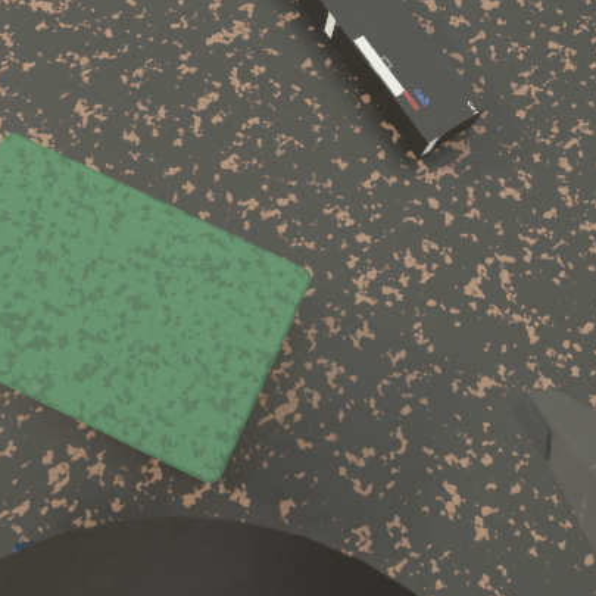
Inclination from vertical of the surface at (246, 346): 90°
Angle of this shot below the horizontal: 76°
